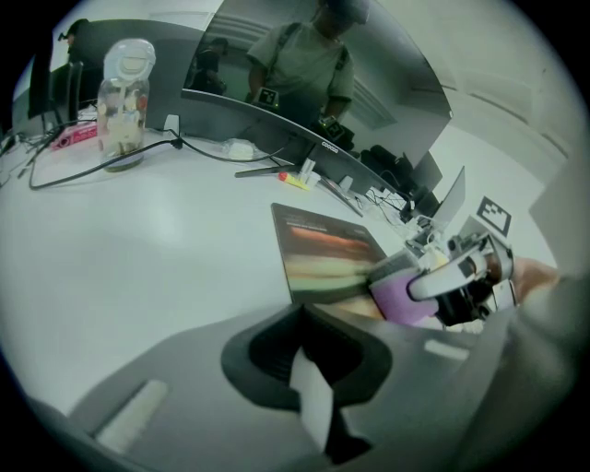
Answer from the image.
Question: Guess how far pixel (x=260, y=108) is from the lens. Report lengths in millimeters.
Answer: 191

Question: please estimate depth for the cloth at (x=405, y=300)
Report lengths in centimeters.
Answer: 12.1

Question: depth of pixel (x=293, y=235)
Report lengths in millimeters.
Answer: 177

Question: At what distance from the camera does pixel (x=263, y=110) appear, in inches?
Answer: 7.6

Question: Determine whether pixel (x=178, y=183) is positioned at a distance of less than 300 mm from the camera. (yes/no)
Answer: yes

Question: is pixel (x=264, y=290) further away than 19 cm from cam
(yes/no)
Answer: no

